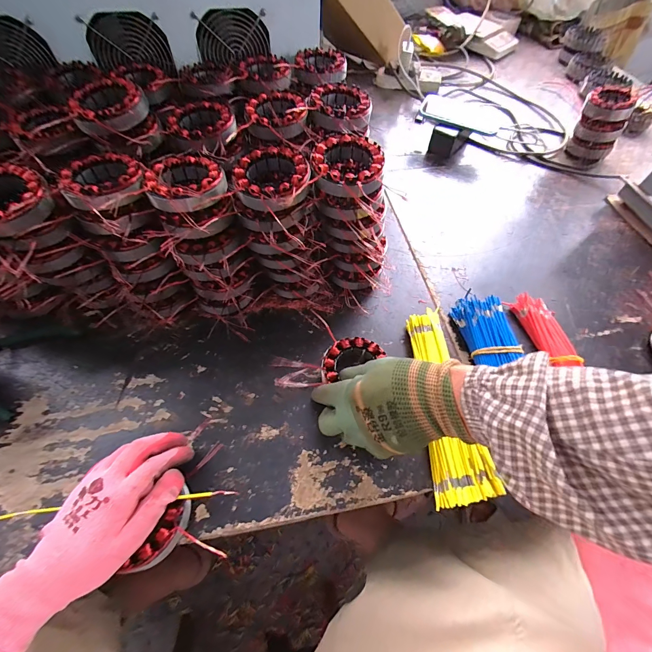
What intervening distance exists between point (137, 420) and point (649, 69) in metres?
2.257

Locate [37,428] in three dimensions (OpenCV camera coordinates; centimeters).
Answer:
(-34.7, 12.3, 38.8)

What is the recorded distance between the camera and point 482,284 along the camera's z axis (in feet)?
1.710

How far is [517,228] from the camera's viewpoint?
0.600 metres

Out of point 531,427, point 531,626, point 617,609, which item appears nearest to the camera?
point 531,427

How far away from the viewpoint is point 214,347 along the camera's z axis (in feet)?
1.479

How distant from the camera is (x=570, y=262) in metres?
0.556

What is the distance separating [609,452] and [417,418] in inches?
5.55

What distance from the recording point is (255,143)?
0.461m

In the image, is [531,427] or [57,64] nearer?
[531,427]

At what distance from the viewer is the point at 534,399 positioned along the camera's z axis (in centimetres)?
21.1

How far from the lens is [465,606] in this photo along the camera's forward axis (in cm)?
34.6

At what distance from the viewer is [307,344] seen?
46.2 cm

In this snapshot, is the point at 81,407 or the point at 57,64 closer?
the point at 81,407

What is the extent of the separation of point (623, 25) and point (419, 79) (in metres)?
0.958

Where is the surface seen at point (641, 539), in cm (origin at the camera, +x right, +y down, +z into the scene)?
(17.4, 11.8, 17.9)

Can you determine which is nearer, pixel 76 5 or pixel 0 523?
pixel 0 523

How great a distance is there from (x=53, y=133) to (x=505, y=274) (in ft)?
2.162

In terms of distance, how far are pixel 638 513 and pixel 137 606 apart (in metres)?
0.654

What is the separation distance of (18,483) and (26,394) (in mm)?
111

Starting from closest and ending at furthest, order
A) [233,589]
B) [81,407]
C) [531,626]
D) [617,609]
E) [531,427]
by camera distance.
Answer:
[531,427]
[617,609]
[531,626]
[81,407]
[233,589]

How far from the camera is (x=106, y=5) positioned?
467mm

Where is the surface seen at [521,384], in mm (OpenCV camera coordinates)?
(136, 41, 224)
